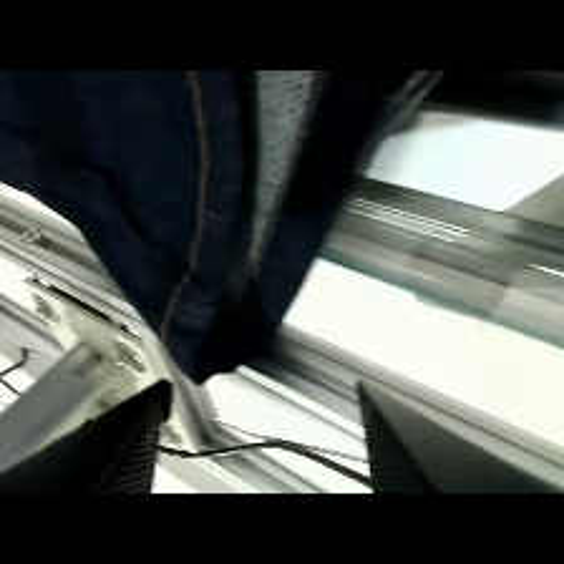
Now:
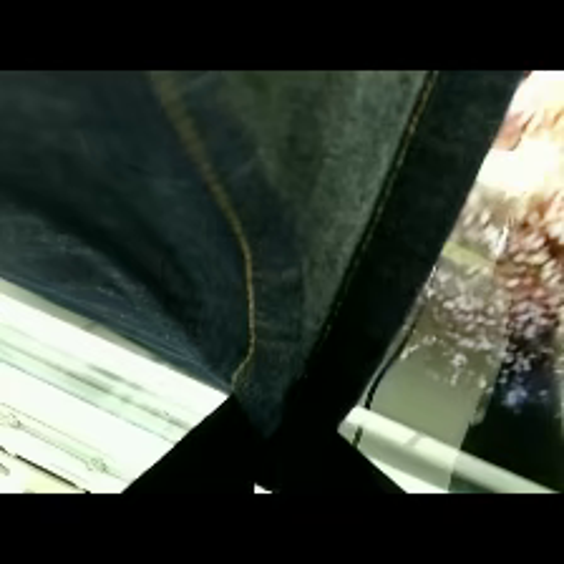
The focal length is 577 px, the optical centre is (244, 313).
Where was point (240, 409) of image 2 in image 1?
on the gripper
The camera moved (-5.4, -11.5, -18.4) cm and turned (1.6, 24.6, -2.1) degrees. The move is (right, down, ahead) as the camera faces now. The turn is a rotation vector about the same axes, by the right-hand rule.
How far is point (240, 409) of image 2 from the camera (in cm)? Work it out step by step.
Match in image 1: it moves with the camera, so can't triangulate
Depth ≈ 14.1 cm
